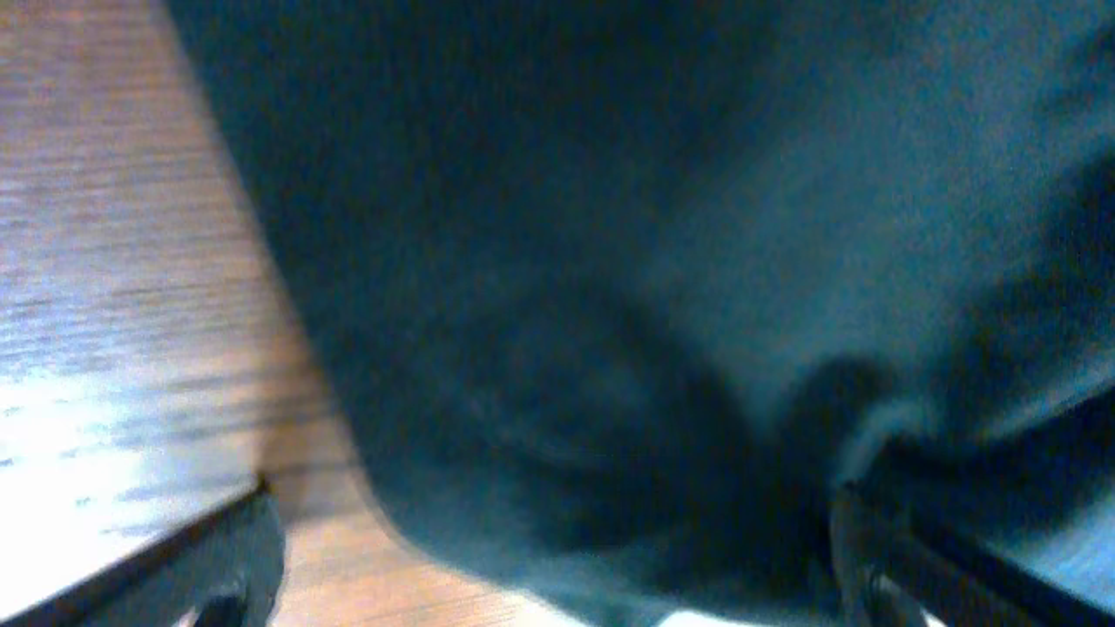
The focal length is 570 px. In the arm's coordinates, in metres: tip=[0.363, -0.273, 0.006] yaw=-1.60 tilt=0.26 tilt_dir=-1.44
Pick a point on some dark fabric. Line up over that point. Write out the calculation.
Dark fabric: at (690, 241)
Where the gripper would land: (537, 469)
Offset right in the image ~ 0.027 m
Offset up in the image ~ 0.043 m
Image right, in the arm's axes = (cos(yaw), sin(yaw)) = (cos(-1.60), sin(-1.60)) = (-0.029, -1.000)
Image up, in the arm's axes = (-sin(yaw), cos(yaw)) = (1.000, -0.029)
Move = offset right * image right + offset up * image up = 0.027 * (-0.029, -1.000) + 0.043 * (1.000, -0.029) = (0.042, -0.028) m
Target = tip + move = (0.363, -0.273) + (0.042, -0.028) = (0.405, -0.301) m
Length of the move = sqrt(0.042**2 + (-0.028)**2) = 0.050 m
Lined up already (within 0.02 m)? 0.050 >= 0.02, so no
